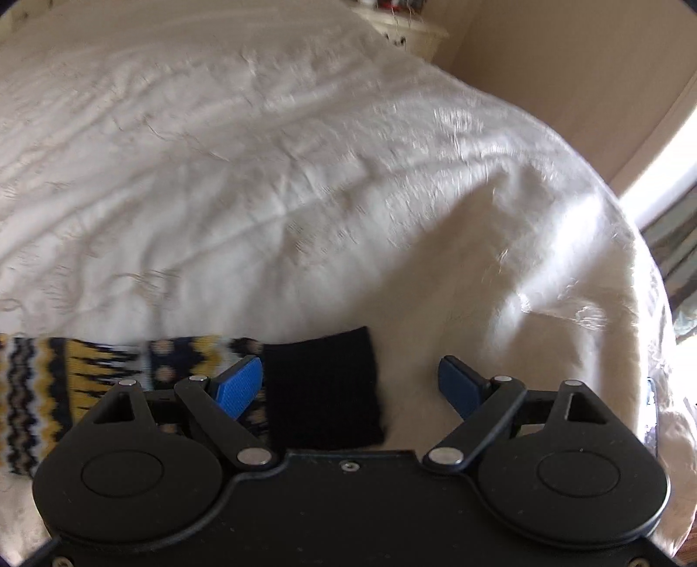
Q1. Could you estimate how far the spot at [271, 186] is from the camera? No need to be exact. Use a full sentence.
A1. The spot at [271, 186] lies at roughly 23 cm from the camera.

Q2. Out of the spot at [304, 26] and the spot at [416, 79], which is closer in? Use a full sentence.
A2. Between the spot at [304, 26] and the spot at [416, 79], the one closer to the camera is the spot at [416, 79].

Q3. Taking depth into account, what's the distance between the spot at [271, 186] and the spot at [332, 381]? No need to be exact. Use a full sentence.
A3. The straight-line distance between the spot at [271, 186] and the spot at [332, 381] is 15 cm.

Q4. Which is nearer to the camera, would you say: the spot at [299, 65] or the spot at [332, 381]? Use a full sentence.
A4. For the spot at [299, 65] versus the spot at [332, 381], closer to the camera is the spot at [332, 381].

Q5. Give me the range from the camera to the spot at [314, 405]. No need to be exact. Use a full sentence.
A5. The spot at [314, 405] sits 18 cm from the camera.

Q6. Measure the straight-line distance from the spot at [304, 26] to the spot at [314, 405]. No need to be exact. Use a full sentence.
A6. The distance from the spot at [304, 26] to the spot at [314, 405] is 82 cm.

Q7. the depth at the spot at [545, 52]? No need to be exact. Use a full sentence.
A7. The spot at [545, 52] has a depth from the camera of 95 cm.

